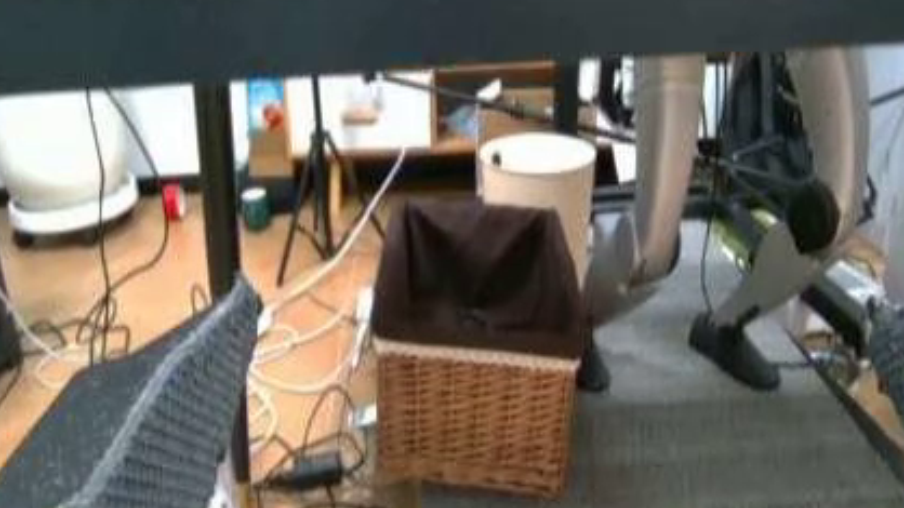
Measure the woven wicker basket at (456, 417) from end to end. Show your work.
Actual size ≈ 29.2 cm
Edges: (379, 409), (570, 429)
Apparent size = √((570 − 379)² + (429 − 409)²) = 192 px
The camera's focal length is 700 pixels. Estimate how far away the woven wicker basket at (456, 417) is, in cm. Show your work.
Depth = focal length × actual size ÷ apparent size = 700 × 29.2 ÷ 192 = 106.5 cm
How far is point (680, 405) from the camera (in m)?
1.29
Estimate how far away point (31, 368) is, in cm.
169.0
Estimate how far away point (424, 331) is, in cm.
101.4
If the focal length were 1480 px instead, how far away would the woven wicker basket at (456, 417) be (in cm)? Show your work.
Depth = focal length × actual size ÷ apparent size = 1480 × 29.2 ÷ 192 = 225.1 cm
